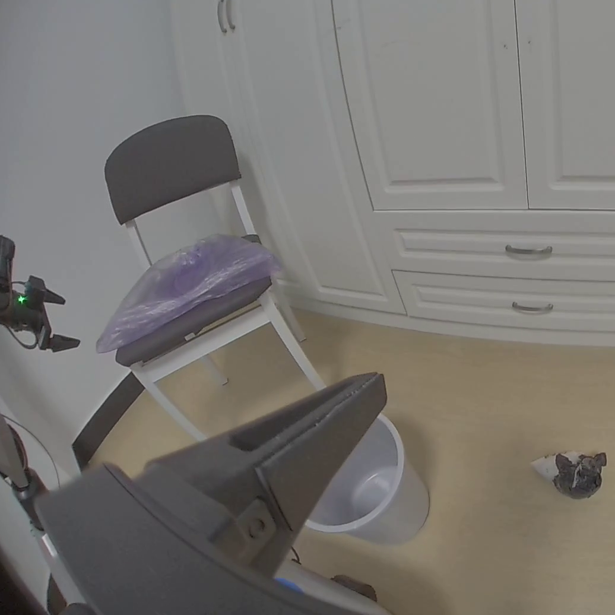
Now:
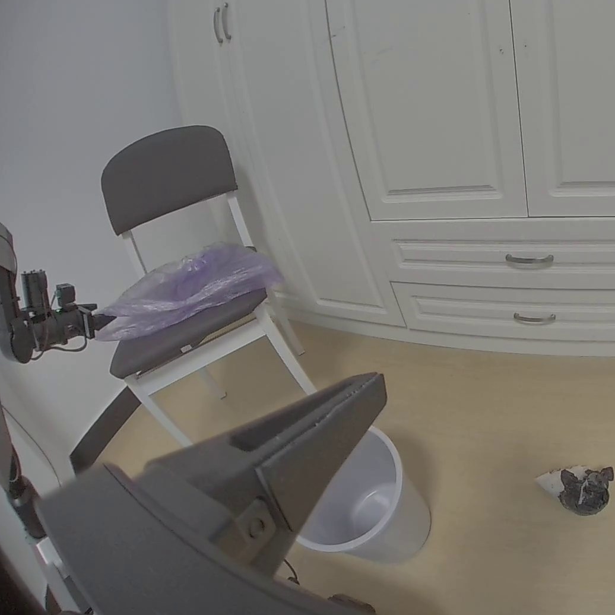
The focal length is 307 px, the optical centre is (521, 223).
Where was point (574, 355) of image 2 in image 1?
[570, 344]
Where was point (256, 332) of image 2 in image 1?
[260, 319]
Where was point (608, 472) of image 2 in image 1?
[601, 457]
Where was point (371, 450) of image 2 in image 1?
[374, 434]
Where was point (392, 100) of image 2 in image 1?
[396, 92]
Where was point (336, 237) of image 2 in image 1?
[339, 225]
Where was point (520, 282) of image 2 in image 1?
[520, 272]
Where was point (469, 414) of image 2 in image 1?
[467, 399]
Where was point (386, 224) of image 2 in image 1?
[389, 214]
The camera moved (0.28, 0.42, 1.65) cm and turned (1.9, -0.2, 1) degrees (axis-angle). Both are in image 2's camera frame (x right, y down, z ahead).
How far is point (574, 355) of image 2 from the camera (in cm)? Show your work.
Match in image 1: (570, 344)
Lens distortion: too large to triangulate
Depth by eye ≈ 82.8 cm
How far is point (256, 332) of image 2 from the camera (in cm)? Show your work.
Match in image 1: (260, 319)
Lens distortion: too large to triangulate
Depth by eye ≈ 47.5 cm
